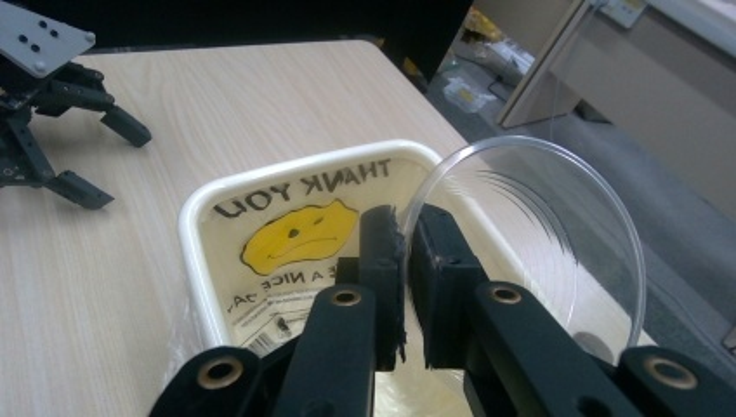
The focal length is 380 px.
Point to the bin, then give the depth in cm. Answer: column 195, row 261, 16.1 centimeters
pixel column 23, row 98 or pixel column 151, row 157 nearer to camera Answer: pixel column 23, row 98
